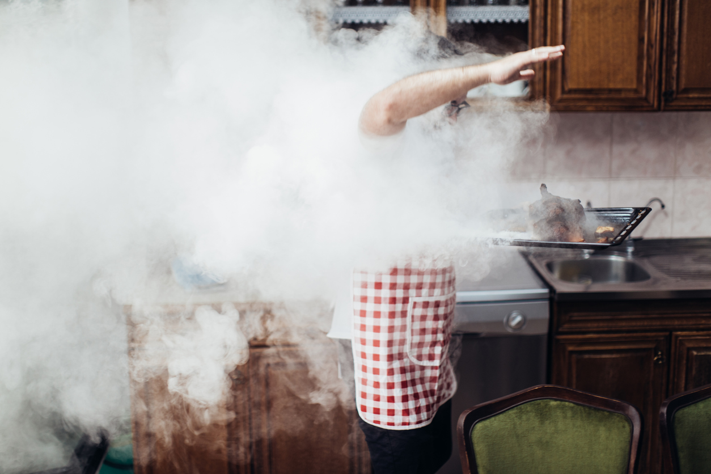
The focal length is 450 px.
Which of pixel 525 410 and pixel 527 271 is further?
pixel 527 271

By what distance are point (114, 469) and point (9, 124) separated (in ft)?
5.01

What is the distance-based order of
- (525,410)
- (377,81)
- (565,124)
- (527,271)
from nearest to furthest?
(525,410) → (377,81) → (527,271) → (565,124)

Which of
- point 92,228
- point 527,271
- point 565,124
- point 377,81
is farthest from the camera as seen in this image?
point 565,124

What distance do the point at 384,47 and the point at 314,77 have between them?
0.29 meters

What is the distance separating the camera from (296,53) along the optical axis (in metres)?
1.44

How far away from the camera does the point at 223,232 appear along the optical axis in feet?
4.84

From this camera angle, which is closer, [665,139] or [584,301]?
[584,301]

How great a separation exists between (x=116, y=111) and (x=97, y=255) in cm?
51

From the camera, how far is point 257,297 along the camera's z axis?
1.73m

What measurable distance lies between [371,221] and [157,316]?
96 centimetres

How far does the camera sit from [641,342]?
179 centimetres

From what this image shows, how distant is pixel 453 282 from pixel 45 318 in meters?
1.24

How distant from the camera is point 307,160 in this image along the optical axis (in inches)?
50.1

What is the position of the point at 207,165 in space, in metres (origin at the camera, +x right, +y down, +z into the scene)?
(-0.51, -0.25, 1.57)

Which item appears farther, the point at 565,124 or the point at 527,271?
the point at 565,124

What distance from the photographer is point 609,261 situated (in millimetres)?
2229

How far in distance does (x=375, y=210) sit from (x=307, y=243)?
0.31 m

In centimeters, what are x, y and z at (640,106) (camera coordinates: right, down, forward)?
(128, -58, 204)

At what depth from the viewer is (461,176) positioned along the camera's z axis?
145cm

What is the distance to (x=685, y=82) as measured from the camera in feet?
6.64

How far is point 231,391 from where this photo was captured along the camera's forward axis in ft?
5.73

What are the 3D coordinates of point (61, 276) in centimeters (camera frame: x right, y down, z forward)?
(-94, 13, 146)
